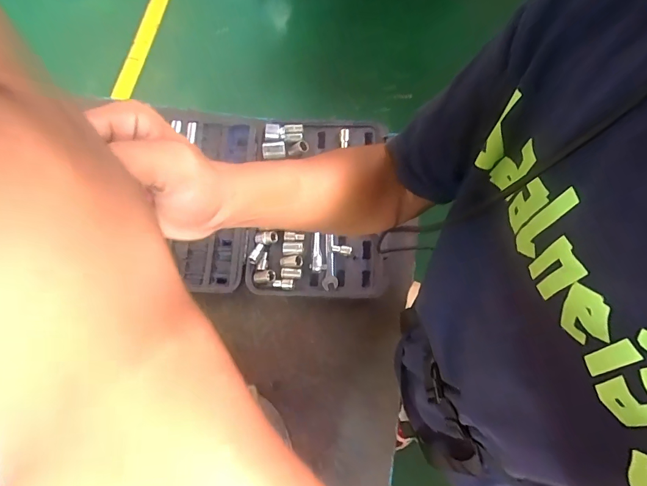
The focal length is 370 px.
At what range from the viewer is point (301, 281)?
71.5 centimetres

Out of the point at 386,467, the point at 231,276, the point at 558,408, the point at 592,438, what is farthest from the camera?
the point at 231,276

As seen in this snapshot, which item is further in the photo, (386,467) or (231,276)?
(231,276)

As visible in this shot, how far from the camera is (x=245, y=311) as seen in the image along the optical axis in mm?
737

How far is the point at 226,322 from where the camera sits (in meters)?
0.73

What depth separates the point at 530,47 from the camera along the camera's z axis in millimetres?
245

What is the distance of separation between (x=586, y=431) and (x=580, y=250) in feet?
0.41

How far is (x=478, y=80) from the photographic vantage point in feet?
0.98

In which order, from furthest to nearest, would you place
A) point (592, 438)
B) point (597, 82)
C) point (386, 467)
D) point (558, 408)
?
point (386, 467), point (558, 408), point (592, 438), point (597, 82)

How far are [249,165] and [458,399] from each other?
0.33m

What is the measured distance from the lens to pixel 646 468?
0.21 metres

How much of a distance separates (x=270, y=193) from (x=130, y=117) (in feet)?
0.34

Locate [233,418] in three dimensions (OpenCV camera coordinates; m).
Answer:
(-0.022, 0.044, 0.093)

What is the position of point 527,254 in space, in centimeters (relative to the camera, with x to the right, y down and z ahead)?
(14.5, 0.8, 26.6)

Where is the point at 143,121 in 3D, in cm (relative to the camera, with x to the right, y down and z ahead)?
(-10.5, -7.0, 21.7)

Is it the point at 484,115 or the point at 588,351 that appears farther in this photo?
the point at 484,115

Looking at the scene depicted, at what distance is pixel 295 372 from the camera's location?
73.8 centimetres

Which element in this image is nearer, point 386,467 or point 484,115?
point 484,115

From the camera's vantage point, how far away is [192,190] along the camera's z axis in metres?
0.21

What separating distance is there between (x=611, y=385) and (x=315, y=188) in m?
0.24

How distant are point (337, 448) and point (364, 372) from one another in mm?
136

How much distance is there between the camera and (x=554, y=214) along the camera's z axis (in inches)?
9.50

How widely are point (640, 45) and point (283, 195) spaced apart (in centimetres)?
23.0
